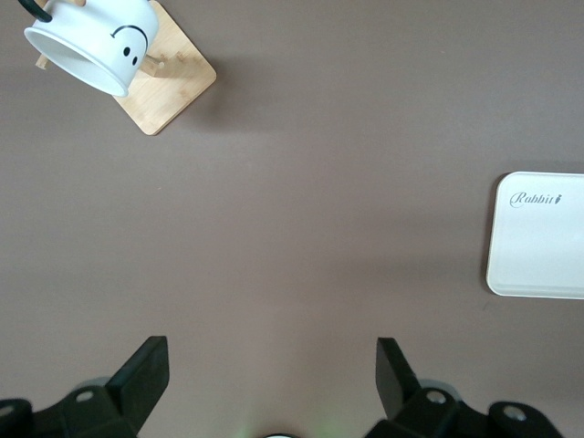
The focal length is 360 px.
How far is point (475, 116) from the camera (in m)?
0.59
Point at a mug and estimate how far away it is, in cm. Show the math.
Position in the image: (100, 40)
Edge pixels: (36, 48), (148, 48)
Span in pixels = 148 - 36 = 112 px
Physical span ~ 10.6 cm
Depth = focal length * physical span / span in pixels = 360 * 10.6 / 112 = 34.1 cm
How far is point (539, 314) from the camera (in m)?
0.64
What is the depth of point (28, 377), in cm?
68.5
